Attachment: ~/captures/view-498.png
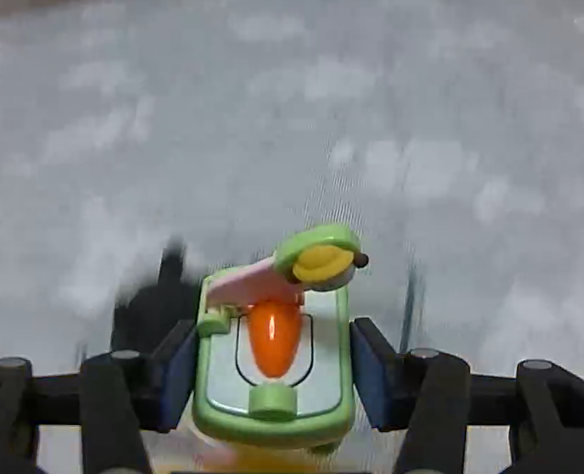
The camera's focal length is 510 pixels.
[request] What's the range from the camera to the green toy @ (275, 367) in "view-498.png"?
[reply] 12.6 centimetres
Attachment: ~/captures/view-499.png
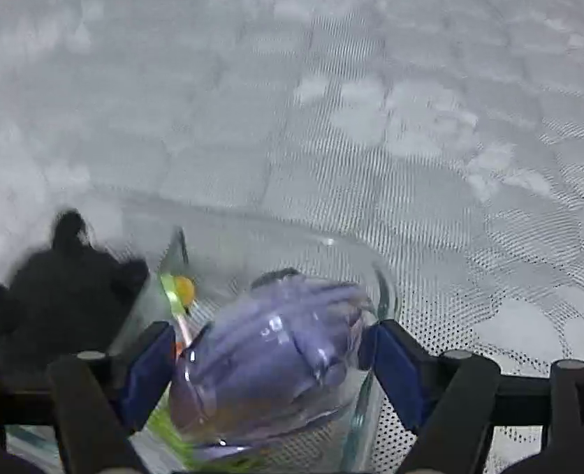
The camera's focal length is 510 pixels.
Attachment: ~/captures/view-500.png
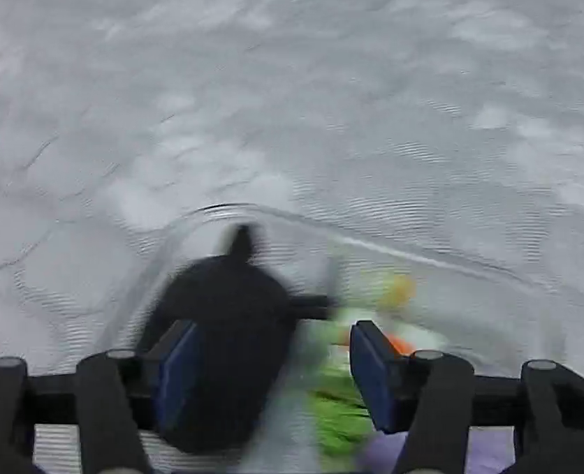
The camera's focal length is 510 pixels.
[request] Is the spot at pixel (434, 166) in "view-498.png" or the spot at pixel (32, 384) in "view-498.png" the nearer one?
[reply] The spot at pixel (32, 384) in "view-498.png"
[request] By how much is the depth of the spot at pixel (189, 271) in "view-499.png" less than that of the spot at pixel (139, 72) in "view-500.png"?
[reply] 14.9 centimetres
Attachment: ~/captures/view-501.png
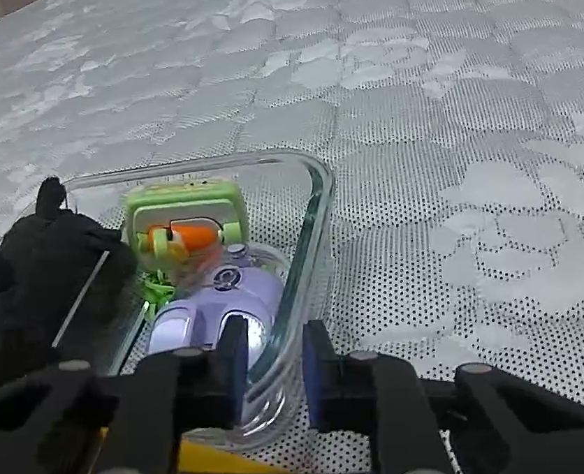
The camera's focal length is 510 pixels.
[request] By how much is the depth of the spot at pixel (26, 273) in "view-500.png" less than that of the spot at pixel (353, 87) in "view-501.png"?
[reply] 8.5 centimetres
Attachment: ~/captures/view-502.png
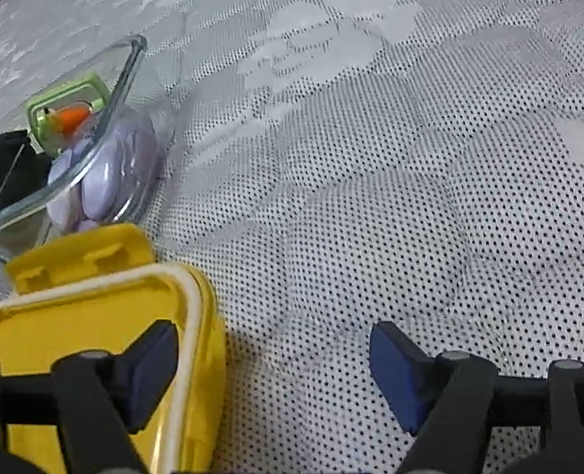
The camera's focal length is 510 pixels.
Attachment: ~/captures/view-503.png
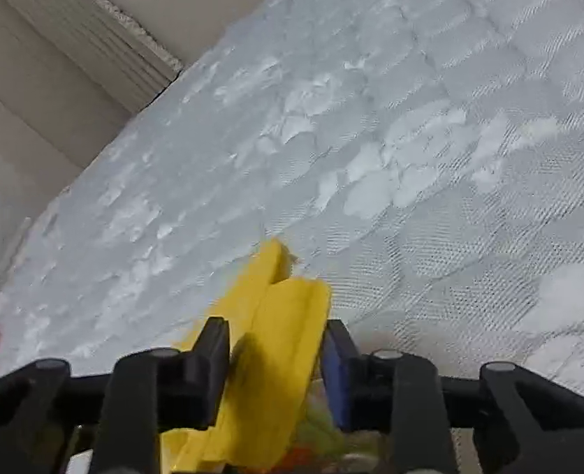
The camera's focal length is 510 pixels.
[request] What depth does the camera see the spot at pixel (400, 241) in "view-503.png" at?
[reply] 33.6 centimetres
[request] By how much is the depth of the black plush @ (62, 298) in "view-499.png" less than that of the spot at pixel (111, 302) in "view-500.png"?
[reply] 7.3 centimetres
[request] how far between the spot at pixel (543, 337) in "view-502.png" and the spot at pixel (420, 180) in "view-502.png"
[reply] 8.3 centimetres
